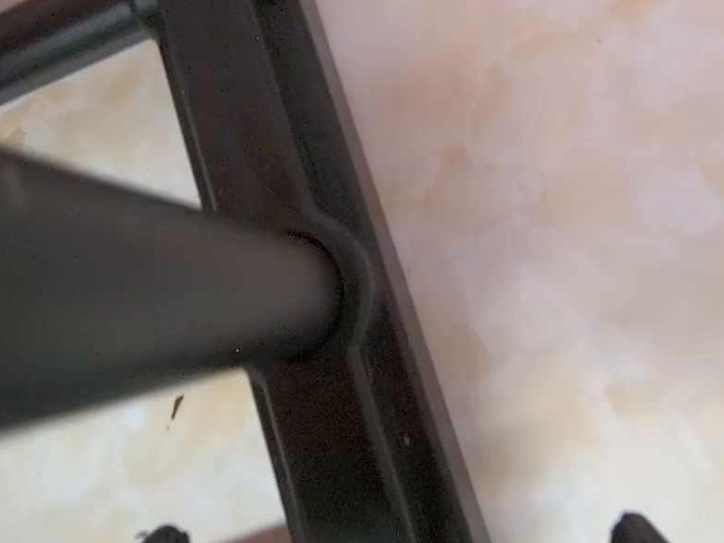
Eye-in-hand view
Operator: Guess how far point x=312, y=219 is from the lens. Report lengths in centimeters. Number only.
Robot: 12.6
Operator: Can you tell how much farther the camera is from point x=145, y=161 than from point x=160, y=27? Report lengths in centimeters. Number only.
Robot: 4.0
Operator: How much further from the lens than point x=471, y=538 is point x=150, y=499? Report lengths in centimeters. Number only.
Robot: 4.4
Operator: Along the viewing direction, how far away is point x=281, y=101? Report lengths in centimeters. Number only.
Robot: 13.1
Operator: In the actual world, point x=145, y=161 is how far from point x=471, y=538? Report lengths in centimeters. Number only.
Robot: 12.5
